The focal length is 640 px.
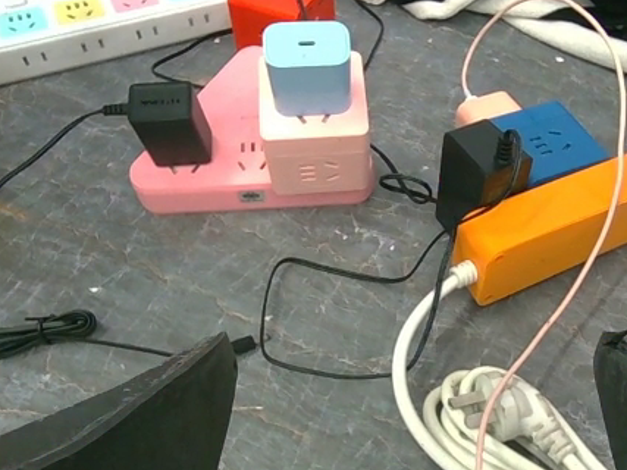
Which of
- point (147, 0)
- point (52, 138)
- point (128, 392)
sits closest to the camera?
point (128, 392)

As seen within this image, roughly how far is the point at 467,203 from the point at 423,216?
0.066 m

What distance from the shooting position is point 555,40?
521 mm

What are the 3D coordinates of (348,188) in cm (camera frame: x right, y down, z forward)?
(2.3, -2.8, 39.7)

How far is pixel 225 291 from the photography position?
391 mm

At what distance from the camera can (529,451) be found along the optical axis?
0.984 feet

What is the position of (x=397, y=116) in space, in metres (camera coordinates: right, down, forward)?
(0.065, -0.089, 0.484)

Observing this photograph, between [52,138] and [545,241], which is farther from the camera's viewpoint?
[52,138]

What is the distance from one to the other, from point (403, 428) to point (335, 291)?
96mm

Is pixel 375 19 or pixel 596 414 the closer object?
pixel 596 414

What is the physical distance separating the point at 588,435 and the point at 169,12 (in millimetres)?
441

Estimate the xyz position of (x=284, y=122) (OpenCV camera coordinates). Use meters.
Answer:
(-0.014, -0.060, 0.354)

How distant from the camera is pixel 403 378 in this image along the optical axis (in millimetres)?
308

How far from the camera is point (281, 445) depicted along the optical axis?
324 millimetres

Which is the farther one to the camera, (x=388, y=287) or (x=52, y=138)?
(x=52, y=138)

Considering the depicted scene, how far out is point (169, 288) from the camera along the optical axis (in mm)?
395

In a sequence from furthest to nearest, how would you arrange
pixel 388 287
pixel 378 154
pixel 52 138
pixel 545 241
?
pixel 52 138 > pixel 378 154 > pixel 388 287 > pixel 545 241

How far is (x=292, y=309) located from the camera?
1.241ft

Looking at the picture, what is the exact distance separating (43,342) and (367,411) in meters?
0.184

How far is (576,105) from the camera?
0.480 meters

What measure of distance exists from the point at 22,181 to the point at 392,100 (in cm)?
26.5

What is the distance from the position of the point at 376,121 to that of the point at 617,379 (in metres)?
0.378

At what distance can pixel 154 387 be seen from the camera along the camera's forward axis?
0.111m
